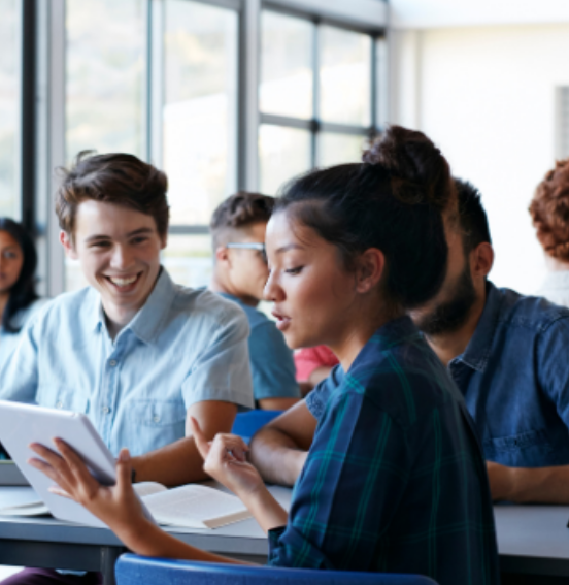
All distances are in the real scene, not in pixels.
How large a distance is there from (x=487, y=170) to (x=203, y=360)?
7.68 metres

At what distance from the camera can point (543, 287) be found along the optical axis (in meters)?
3.09

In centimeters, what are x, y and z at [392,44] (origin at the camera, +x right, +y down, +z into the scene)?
(84, -192, 1020)

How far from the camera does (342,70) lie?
9799 mm

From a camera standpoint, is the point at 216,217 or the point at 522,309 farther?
the point at 216,217

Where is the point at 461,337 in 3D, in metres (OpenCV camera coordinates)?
(0.30, 0.08, 2.27)

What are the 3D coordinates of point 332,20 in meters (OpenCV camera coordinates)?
(0.35, -1.98, 9.52)

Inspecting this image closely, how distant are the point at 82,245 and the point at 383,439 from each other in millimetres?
1203

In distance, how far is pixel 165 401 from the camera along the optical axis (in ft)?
8.25

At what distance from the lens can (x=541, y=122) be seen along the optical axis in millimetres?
9741

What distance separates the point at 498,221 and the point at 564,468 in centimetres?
786

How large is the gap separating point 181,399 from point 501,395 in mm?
630

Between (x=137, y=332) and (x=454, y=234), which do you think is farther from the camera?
(x=137, y=332)

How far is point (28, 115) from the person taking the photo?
6.21 metres

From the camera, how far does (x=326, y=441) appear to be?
148cm

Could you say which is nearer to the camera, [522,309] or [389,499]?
[389,499]

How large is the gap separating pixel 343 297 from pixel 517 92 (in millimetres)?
8522

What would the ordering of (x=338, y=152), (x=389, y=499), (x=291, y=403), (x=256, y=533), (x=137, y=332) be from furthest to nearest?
(x=338, y=152) > (x=291, y=403) > (x=137, y=332) > (x=256, y=533) > (x=389, y=499)

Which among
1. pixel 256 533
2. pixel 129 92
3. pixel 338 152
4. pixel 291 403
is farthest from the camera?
pixel 338 152

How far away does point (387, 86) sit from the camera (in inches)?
401

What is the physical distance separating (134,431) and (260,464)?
13.5 inches

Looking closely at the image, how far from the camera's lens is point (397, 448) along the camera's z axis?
4.81 ft

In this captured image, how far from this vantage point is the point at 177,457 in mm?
2339
